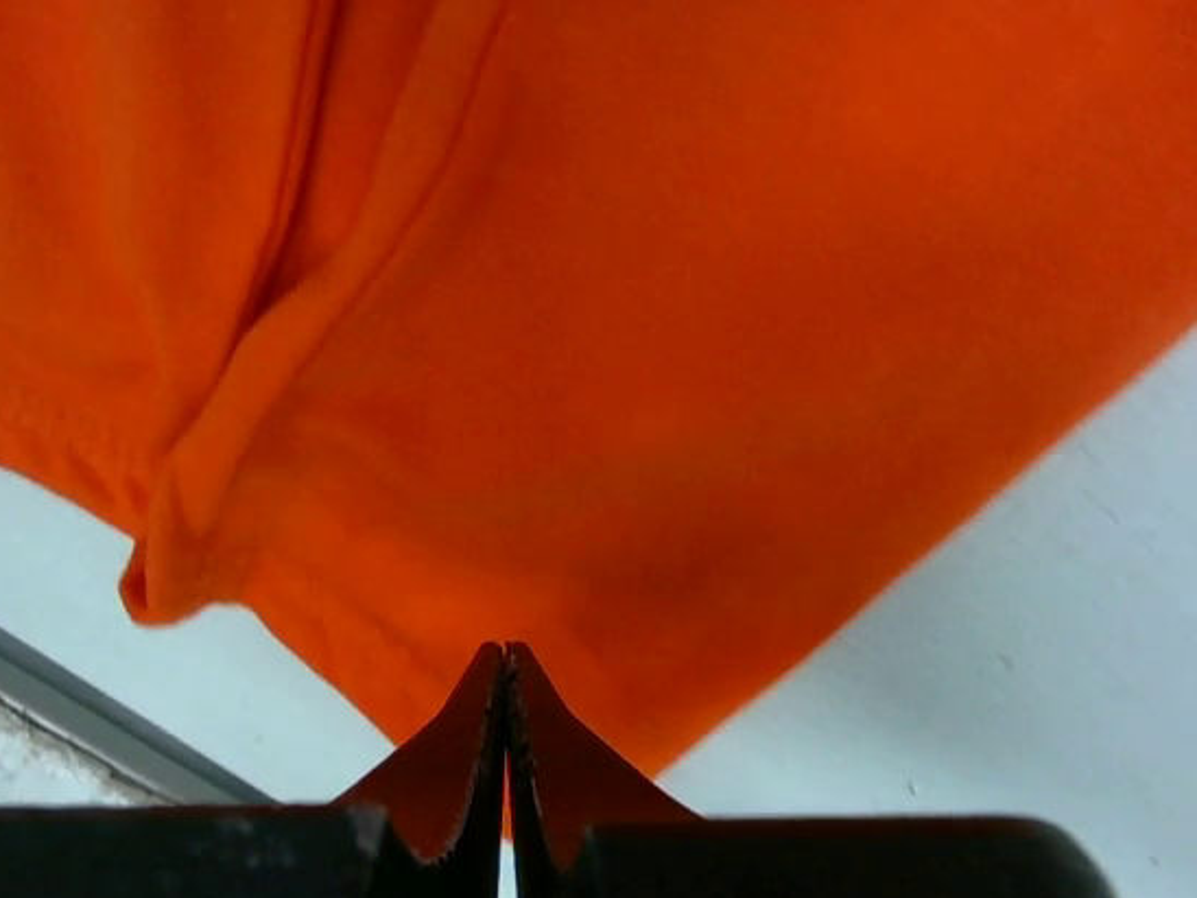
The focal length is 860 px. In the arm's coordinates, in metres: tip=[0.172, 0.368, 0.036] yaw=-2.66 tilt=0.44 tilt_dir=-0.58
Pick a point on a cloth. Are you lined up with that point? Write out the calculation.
Cloth: pixel (673, 328)
Going straight down, the gripper lands at: (531, 582)
Offset right in the picture ≈ 0.023 m
Offset up in the picture ≈ 0.050 m
Picture right, in the arm's axes = (cos(yaw), sin(yaw)) = (cos(-2.66), sin(-2.66)) = (-0.886, -0.463)
Picture up, in the arm's axes = (-sin(yaw), cos(yaw)) = (0.463, -0.886)
Move = offset right · picture right + offset up · picture up = 0.023 · (-0.886, -0.463) + 0.050 · (0.463, -0.886) = (0.003, -0.055) m
Goal = tip + move = (0.172, 0.368) + (0.003, -0.055) = (0.175, 0.313) m
Length of the move = √(0.003² + (-0.055)²) = 0.055 m
Lined up (within 0.02 m)? 0.055 ≥ 0.02, so no
